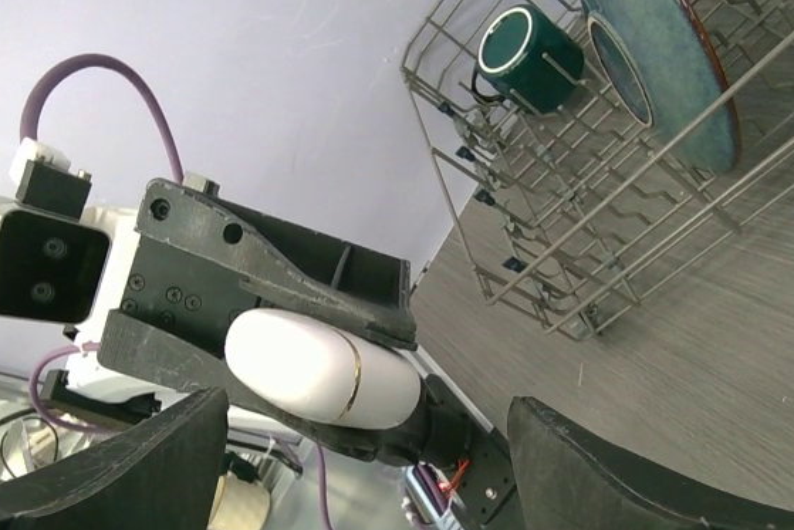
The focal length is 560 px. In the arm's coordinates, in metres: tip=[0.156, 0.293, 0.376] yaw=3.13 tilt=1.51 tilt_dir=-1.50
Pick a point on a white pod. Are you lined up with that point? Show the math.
White pod: at (311, 368)
Where the gripper would land if it went straight down: (365, 406)
Error right in the image ~ 0.009 m (measured parallel to the ground, though from here the point appears left of the landing spot)
Error up in the image ~ -0.001 m
Image right, in the arm's axes = (cos(yaw), sin(yaw)) = (cos(3.13), sin(3.13)) = (-1.000, 0.012)
Image up, in the arm's axes = (-sin(yaw), cos(yaw)) = (-0.012, -1.000)
Move = error right * image right + error up * image up = 0.009 * (-1.000, 0.012) + (-0.001) * (-0.012, -1.000) = (-0.009, 0.001) m
Target = tip + move = (0.156, 0.293) + (-0.009, 0.001) = (0.147, 0.294) m
Length of the move = sqrt((-0.009)**2 + 0.001**2) = 0.009 m
Lined up (within 0.02 m)? 0.009 < 0.02, so yes
